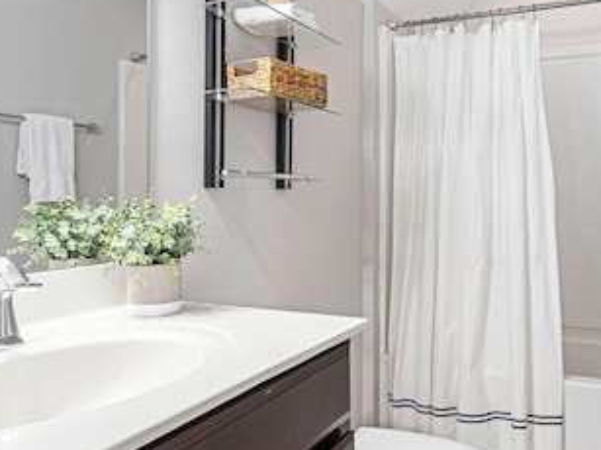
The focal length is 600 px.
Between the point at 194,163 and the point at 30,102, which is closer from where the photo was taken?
the point at 30,102

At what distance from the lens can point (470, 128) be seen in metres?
2.27

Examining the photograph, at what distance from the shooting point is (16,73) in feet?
3.88

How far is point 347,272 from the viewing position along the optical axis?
2.34 metres

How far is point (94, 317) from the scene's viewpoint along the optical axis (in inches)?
50.5

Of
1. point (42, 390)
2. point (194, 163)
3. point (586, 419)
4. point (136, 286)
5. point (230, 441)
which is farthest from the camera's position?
point (586, 419)

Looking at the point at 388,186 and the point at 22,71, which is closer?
the point at 22,71

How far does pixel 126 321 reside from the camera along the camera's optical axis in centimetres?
125

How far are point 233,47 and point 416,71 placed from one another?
98 cm

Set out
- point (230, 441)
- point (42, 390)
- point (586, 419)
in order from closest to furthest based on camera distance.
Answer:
point (230, 441) < point (42, 390) < point (586, 419)

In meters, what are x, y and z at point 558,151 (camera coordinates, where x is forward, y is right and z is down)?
(2.90, 1.32, -0.37)

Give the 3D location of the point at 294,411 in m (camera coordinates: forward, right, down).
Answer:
(1.01, -0.01, 0.31)

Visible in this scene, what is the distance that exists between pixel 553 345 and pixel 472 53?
1.15 metres

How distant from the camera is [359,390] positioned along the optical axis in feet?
7.92

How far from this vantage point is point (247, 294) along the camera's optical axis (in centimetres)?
176

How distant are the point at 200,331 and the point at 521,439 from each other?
1.55 metres

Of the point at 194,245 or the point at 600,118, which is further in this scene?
the point at 600,118

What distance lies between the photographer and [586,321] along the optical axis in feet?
9.38

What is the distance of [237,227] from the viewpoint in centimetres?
173

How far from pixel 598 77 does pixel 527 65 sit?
2.91 feet

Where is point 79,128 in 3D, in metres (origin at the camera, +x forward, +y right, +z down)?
(1.29, -0.45, -0.20)

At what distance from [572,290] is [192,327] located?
2.33m

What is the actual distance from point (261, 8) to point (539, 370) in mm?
1595
